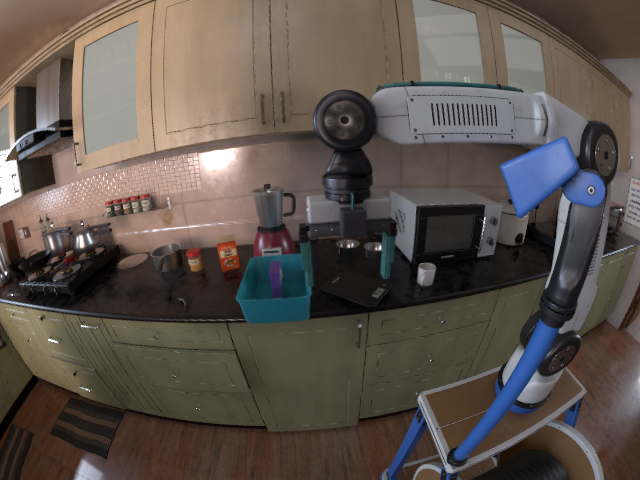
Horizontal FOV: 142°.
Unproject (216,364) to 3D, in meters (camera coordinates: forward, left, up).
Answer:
(0.888, 0.411, -0.494)

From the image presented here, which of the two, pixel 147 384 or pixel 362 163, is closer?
pixel 362 163

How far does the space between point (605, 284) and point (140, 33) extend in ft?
10.568

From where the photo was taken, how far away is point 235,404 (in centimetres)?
102.6

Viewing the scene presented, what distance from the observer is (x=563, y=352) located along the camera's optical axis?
0.342 m

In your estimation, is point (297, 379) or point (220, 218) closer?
point (297, 379)

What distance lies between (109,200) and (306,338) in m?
1.423

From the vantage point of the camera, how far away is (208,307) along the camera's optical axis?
2.794 feet

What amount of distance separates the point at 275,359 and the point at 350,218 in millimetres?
801

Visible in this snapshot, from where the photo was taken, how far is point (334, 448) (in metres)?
1.059

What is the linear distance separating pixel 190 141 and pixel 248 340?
79.0 cm

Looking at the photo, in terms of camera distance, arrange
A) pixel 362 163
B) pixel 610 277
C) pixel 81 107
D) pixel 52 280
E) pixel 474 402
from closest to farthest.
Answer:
pixel 362 163 < pixel 474 402 < pixel 81 107 < pixel 52 280 < pixel 610 277

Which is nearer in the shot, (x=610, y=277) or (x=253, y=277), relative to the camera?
(x=253, y=277)

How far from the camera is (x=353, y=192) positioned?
0.319m

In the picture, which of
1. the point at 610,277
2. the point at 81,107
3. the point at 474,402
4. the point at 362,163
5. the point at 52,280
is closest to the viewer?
the point at 362,163

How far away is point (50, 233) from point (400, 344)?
2.092 m

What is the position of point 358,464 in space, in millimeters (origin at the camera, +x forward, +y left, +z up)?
(955, -196, -1141)

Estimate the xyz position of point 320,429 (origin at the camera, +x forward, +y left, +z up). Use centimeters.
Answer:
(117.9, -0.3, -106.2)

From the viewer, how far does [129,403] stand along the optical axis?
1.036 m

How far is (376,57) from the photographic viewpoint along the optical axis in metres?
0.809

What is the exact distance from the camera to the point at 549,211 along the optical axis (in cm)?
150.1

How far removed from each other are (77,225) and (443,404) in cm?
219.1

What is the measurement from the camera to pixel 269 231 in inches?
41.02
